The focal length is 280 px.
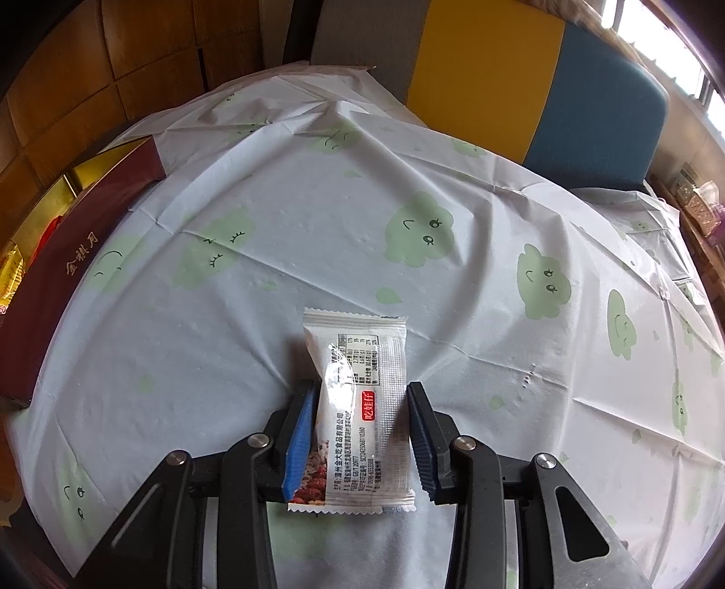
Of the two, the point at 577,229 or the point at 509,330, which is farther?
the point at 577,229

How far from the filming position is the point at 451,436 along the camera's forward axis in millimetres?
81

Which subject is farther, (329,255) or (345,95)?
(345,95)

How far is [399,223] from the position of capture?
17.8 cm

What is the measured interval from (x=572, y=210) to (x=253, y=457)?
32.8cm

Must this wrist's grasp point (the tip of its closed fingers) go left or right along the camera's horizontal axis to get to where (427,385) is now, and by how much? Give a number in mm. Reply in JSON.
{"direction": "right", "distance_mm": 30}

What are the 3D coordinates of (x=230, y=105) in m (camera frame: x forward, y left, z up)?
(0.301, 0.200, 0.324)

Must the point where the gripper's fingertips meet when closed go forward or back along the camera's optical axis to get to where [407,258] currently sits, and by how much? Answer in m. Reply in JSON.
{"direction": "forward", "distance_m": 0.033}

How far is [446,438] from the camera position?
8.1 centimetres

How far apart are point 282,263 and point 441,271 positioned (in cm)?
9.3

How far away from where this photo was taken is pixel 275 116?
261 mm

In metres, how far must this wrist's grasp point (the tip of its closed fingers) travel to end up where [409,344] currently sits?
0.033

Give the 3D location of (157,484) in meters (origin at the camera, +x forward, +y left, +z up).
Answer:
(0.051, 0.056, -0.046)

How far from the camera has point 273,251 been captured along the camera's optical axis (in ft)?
0.519

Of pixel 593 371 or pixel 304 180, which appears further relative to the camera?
pixel 304 180

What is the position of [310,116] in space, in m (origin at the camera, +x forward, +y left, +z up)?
(0.263, 0.059, 0.236)

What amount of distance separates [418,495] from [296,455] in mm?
61

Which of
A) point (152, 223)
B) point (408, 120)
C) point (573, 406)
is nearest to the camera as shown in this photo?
point (573, 406)

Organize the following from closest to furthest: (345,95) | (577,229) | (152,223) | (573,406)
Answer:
(573,406)
(152,223)
(577,229)
(345,95)

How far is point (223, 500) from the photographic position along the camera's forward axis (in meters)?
0.050

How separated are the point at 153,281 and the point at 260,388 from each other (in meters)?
0.107

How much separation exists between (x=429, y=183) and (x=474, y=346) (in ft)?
0.448

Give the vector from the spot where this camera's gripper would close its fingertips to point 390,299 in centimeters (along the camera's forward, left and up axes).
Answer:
(1.9, -1.5, 4.6)

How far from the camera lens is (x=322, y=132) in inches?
9.32

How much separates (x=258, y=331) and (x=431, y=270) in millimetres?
103

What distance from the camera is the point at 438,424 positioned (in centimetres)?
8.7

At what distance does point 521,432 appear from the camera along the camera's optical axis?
0.376 feet
